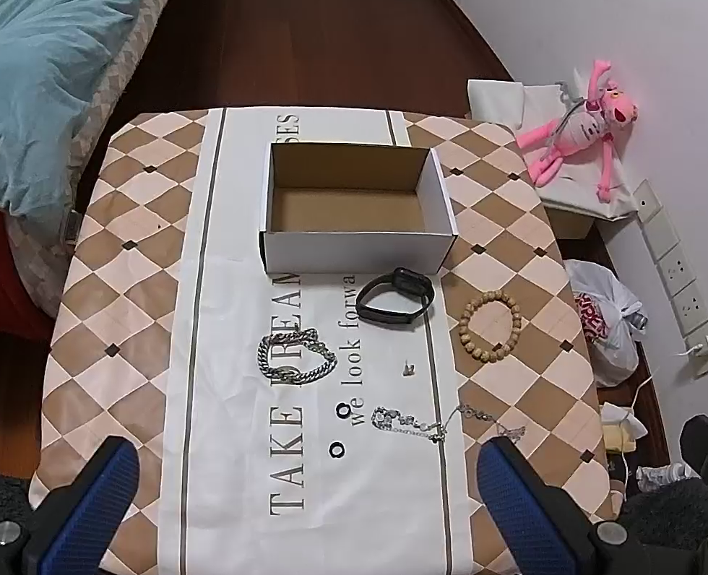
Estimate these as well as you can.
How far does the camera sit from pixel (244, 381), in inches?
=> 15.1 in or so.
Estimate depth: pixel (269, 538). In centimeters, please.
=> Roughly 31.9 cm from the viewpoint.
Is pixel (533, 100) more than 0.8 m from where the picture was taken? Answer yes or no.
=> Yes.
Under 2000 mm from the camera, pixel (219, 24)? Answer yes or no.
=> Yes.
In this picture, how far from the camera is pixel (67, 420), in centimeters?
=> That's 33.7 cm.
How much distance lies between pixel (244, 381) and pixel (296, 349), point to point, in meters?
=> About 0.057 m.
